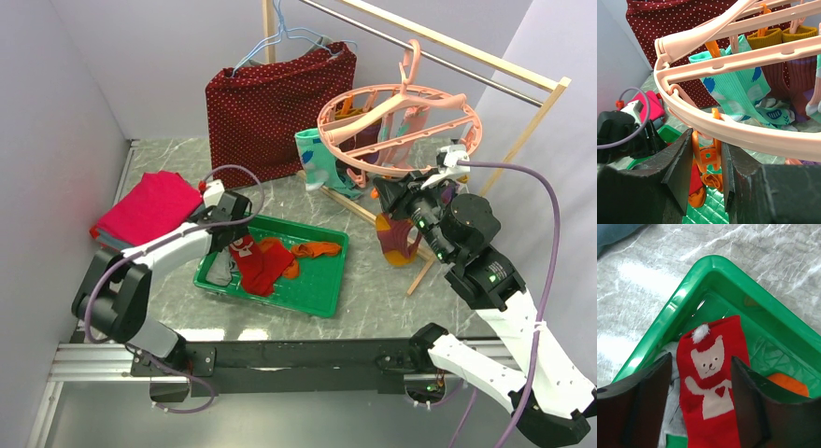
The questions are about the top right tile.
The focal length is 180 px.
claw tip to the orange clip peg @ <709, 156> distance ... 18 mm
